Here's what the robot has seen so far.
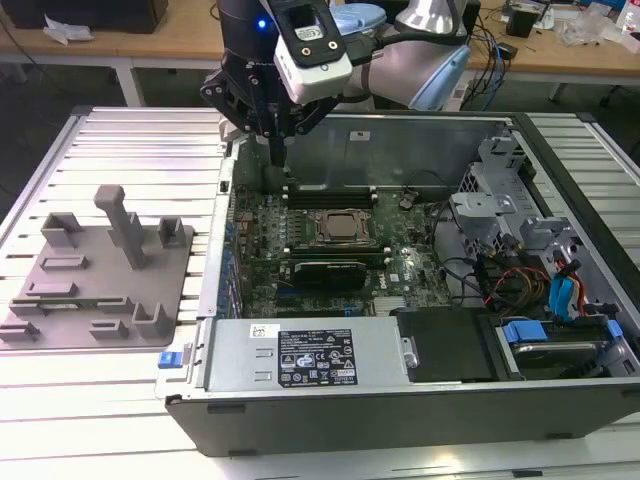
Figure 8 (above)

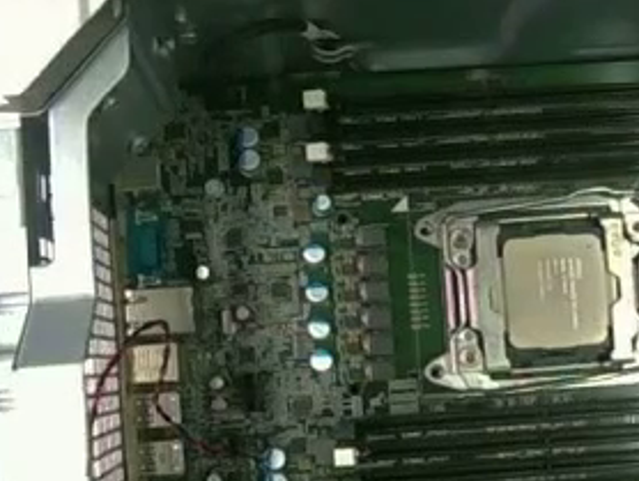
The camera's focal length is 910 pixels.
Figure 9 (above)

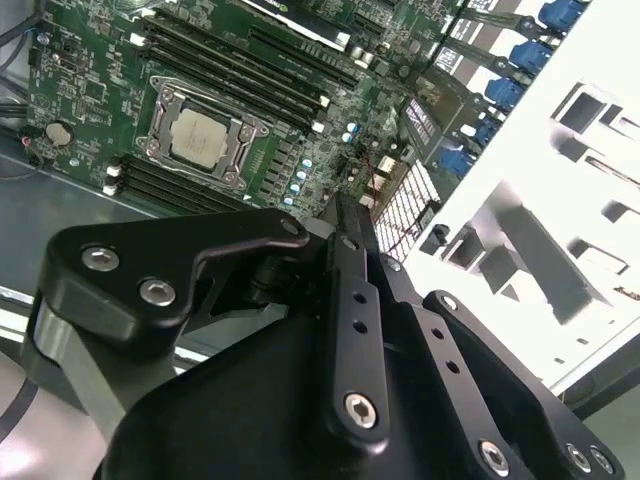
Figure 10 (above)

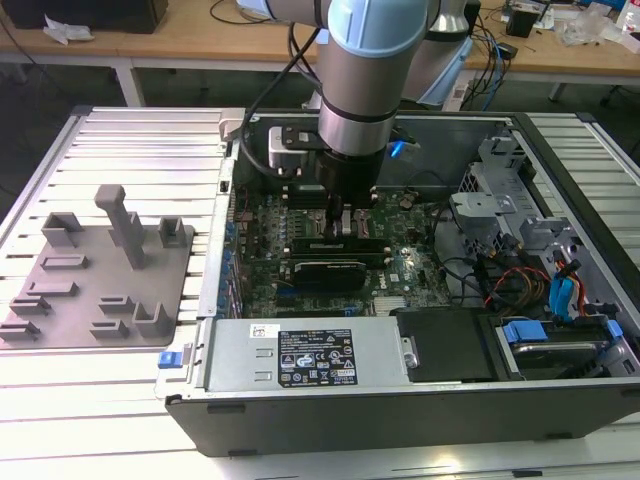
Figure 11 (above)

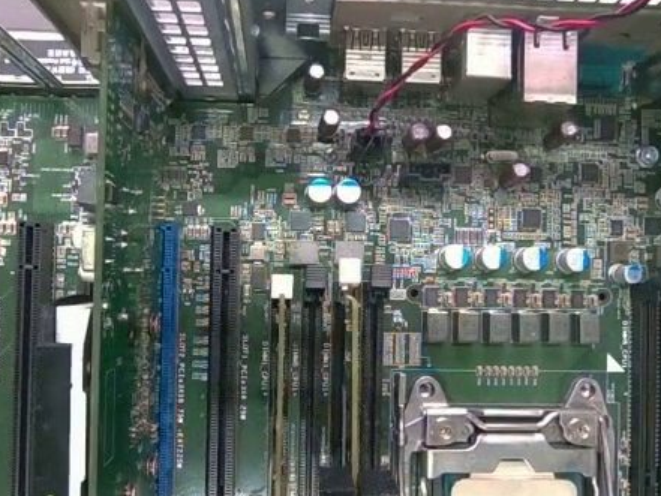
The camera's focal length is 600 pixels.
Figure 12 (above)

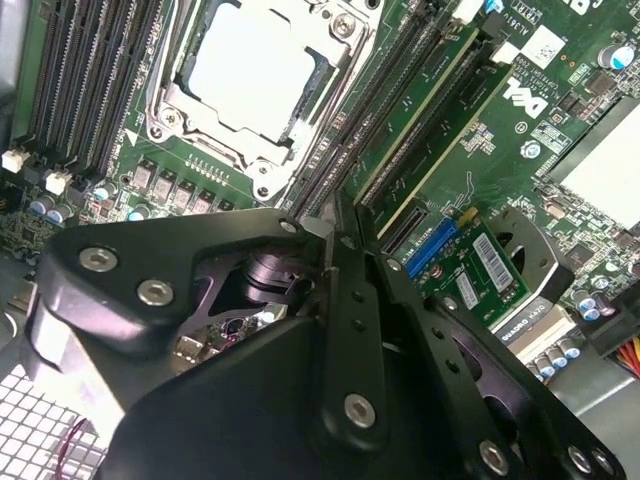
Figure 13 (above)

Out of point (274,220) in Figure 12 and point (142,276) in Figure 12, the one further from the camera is point (274,220) in Figure 12.
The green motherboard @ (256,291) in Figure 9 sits 35.6 centimetres from the camera.
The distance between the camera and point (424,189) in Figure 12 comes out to 20.4 centimetres.
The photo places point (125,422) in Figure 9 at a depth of 31.3 centimetres.
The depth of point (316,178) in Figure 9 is 35.3 centimetres.
